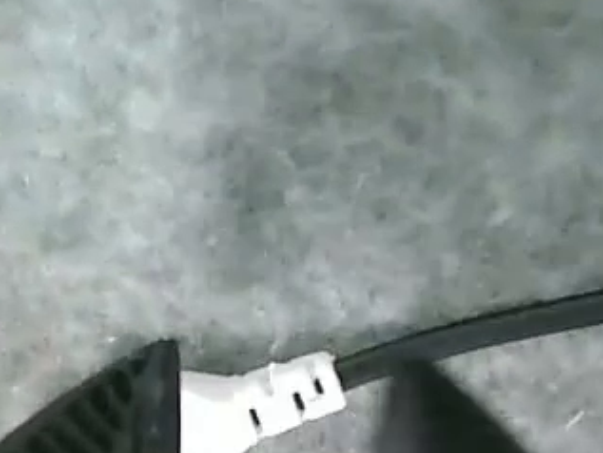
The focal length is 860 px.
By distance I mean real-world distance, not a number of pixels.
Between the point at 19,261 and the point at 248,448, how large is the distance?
5.3 centimetres

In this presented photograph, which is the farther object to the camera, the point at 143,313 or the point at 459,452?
the point at 143,313

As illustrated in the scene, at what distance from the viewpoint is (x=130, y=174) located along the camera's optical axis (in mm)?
138

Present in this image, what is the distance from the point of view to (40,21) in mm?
129

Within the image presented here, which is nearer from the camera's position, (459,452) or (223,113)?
(459,452)

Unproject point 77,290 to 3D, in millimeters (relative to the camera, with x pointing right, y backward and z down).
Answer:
(-38, -145, 11)

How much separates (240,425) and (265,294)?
0.024 m

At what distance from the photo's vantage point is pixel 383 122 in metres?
0.134

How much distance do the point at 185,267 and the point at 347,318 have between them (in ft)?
0.094

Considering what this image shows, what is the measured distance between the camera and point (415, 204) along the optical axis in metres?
0.139

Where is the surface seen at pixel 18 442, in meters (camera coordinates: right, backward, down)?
(-0.034, -0.103, 0.026)

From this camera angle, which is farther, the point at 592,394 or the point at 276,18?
the point at 592,394

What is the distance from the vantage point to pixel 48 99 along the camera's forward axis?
0.133 meters

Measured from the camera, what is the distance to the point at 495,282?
14.4cm

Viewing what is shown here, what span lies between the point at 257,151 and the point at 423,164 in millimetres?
26

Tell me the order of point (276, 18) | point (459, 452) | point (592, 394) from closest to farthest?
point (459, 452), point (276, 18), point (592, 394)

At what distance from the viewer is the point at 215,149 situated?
13.6cm

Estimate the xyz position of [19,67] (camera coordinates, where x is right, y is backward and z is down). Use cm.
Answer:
(-4.4, -13.1, -2.5)

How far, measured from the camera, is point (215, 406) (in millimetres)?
147

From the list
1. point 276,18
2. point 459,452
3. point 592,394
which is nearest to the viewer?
point 459,452

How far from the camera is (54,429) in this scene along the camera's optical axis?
0.349ft

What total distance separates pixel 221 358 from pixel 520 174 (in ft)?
0.191
